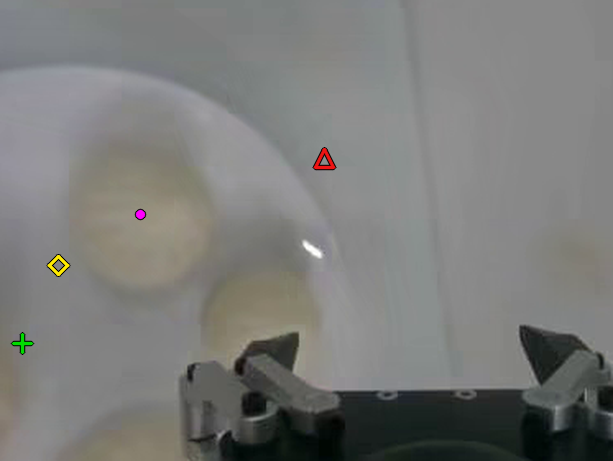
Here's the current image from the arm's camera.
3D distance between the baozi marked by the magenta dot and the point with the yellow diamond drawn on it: 5.3 centimetres.
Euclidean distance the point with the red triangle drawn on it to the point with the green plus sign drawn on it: 25.1 centimetres.
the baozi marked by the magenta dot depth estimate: 34.2 centimetres.
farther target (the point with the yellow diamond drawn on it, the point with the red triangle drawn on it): The point with the red triangle drawn on it.
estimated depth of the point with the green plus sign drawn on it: 29.5 centimetres.
